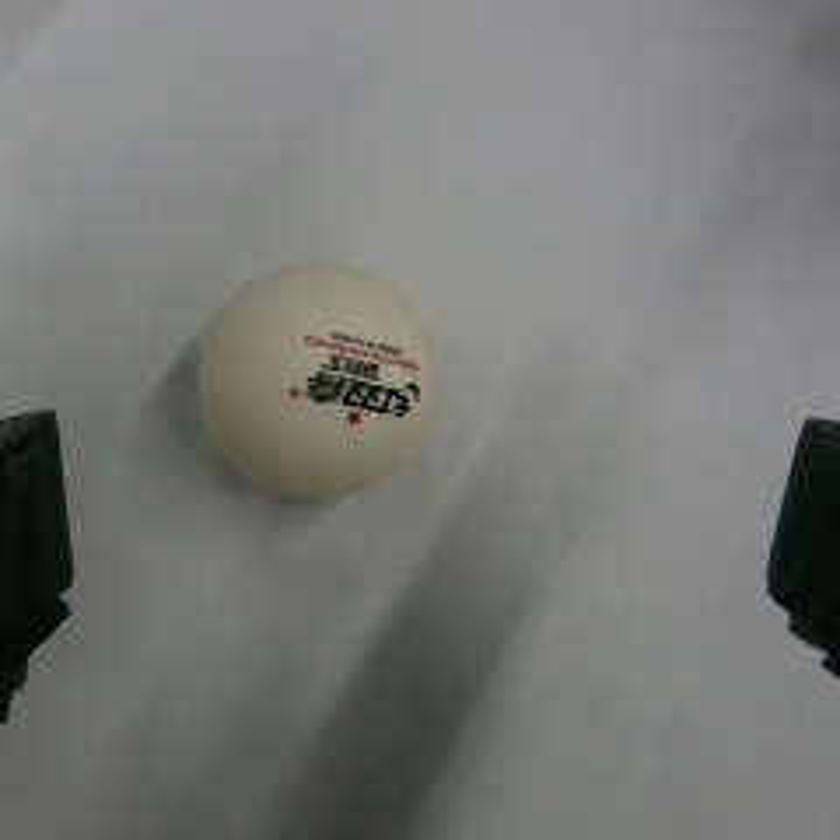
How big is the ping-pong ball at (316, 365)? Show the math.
Physical size ≈ 3.7 cm
Edge pixels: (316, 264), (316, 498)
Size in the image = 498 − 264 = 234 px
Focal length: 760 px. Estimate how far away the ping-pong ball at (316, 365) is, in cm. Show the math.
Depth = focal length × physical size / size in the image = 760 × 3.7 / 234 = 12.0 cm
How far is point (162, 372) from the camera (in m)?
0.15
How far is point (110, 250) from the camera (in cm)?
15.4
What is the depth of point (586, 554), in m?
0.15
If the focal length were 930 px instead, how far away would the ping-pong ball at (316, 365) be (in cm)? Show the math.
Depth = focal length × physical size / size in the image = 930 × 3.7 / 234 = 14.7 cm
